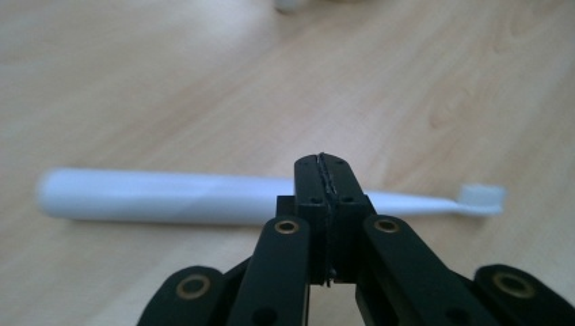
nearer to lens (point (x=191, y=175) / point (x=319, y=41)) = point (x=191, y=175)
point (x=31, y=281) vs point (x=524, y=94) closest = point (x=31, y=281)
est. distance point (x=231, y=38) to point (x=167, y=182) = 12.7 cm
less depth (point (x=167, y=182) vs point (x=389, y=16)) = point (x=167, y=182)
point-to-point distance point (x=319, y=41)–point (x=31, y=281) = 22.7 cm
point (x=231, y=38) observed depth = 22.0 cm
